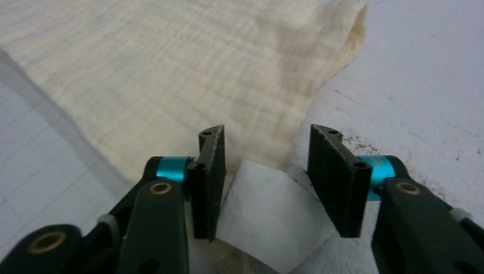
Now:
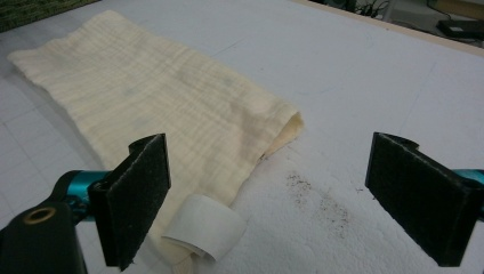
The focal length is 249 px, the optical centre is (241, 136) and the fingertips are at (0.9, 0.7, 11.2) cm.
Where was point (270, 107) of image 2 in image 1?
[318, 15]
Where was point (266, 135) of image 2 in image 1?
[323, 50]
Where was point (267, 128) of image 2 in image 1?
[324, 40]
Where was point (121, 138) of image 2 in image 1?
[98, 85]
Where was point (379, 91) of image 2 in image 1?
out of view
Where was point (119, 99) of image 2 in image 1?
[87, 31]
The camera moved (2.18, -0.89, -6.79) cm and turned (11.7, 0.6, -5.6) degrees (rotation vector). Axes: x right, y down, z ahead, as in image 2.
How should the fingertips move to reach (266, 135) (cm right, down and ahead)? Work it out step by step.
In image 1: (323, 50)
Lens distortion: small
Without the rotation = (323, 50) rotated by (-11.7, -0.6, 5.6) degrees = (322, 112)
Parallax in x = 322 - 266 = 56 px
Pixels from centre = 322 - 241 = 81 px
Depth = (focal length * move right - pixels from centre * move ahead) / parallax = (249 * 2.18 - 81 * (-6.79)) / 56 = (542.82 - (-549.99)) / 56 = 1092.81 / 56 = 19.5 cm
Right of the camera = (x - centre x) * depth / focal length = (266 - 241) * 19.5 / 249 = 2.0 cm
Down from the camera = (y - centre y) * depth / focal length = (135 - 136) * 19.5 / 249 = -0.1 cm
From the fingertips = (right, down, depth) - fingertips = (2.0, -0.1, 19.5) - (0.9, 0.7, 11.2) = (1.1, -0.8, 8.3) cm
Would the fingertips close on that exact spot? no
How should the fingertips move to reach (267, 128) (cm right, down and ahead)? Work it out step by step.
In image 1: (324, 40)
Lens distortion: small
Without the rotation = (324, 40) rotated by (-11.7, -0.6, 5.6) degrees = (323, 103)
Parallax in x = 323 - 267 = 56 px
Pixels from centre = 323 - 241 = 82 px
Depth = (focal length * move right - pixels from centre * move ahead) / parallax = (249 * 2.18 - 82 * (-6.79)) / 56 = (542.82 - (-556.78)) / 56 = 1099.6 / 56 = 19.6 cm
Right of the camera = (x - centre x) * depth / focal length = (267 - 241) * 19.6 / 249 = 2.0 cm
Down from the camera = (y - centre y) * depth / focal length = (128 - 136) * 19.6 / 249 = -0.6 cm
From the fingertips = (right, down, depth) - fingertips = (2.0, -0.6, 19.6) - (0.9, 0.7, 11.2) = (1.1, -1.3, 8.4) cm
Would the fingertips close on that exact spot? no
